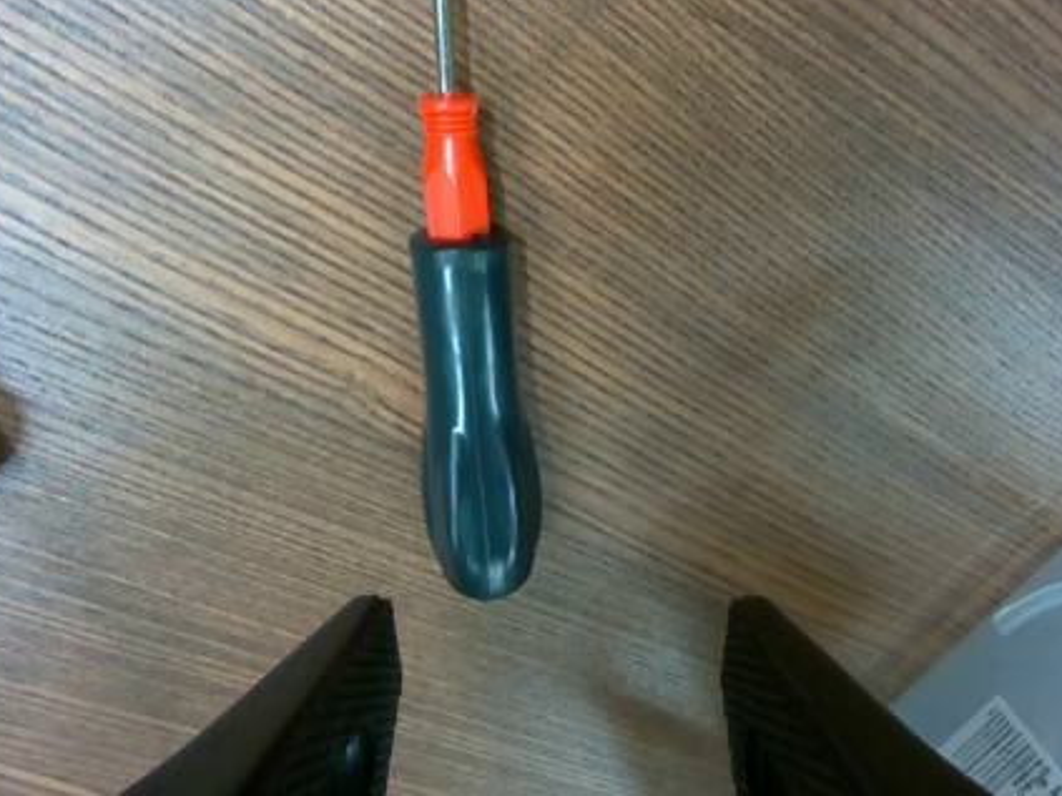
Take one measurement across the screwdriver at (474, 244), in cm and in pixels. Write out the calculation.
Actual size ≈ 1.7 cm
Opposite edges: (410, 250), (510, 242)
Size in the image = √((510 − 410)² + (250 − 242)²) = 100 px
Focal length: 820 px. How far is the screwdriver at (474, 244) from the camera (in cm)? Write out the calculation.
Depth = focal length × actual size ÷ size in the image = 820 × 1.7 ÷ 100 = 13.9 cm
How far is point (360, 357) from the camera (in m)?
0.160
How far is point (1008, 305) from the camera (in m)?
0.178
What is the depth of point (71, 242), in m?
0.143
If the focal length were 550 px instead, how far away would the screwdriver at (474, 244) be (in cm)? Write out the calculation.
Depth = focal length × actual size ÷ size in the image = 550 × 1.7 ÷ 100 = 9.3 cm
